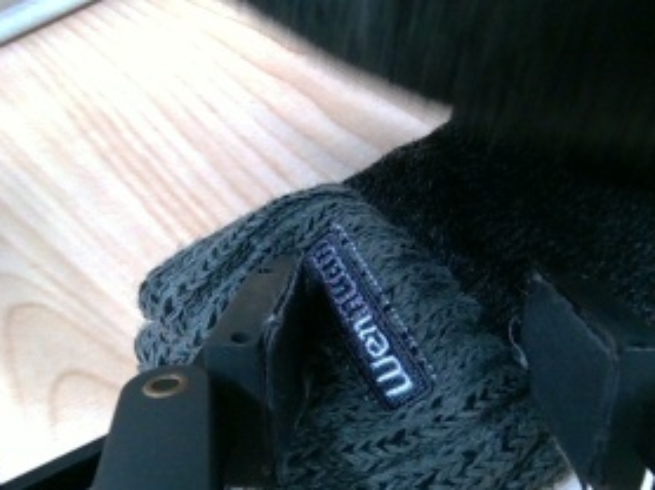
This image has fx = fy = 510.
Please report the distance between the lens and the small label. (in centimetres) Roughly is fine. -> ~9 centimeters
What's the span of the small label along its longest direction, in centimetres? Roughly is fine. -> ~4 centimeters
